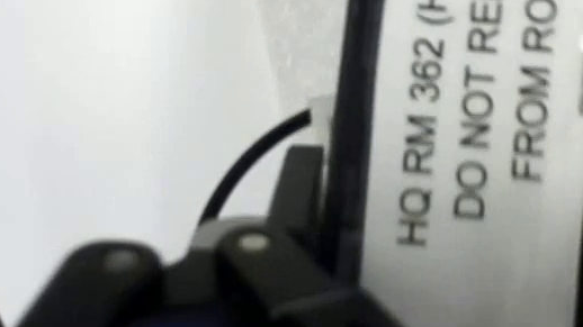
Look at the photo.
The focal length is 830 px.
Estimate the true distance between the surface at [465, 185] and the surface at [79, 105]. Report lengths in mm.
134mm

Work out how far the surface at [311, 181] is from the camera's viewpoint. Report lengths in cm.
14.5cm

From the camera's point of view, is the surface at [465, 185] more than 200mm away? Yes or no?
No

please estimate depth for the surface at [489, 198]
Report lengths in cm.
13.6cm

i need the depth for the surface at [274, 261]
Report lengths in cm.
11.9cm

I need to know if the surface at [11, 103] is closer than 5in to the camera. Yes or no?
No

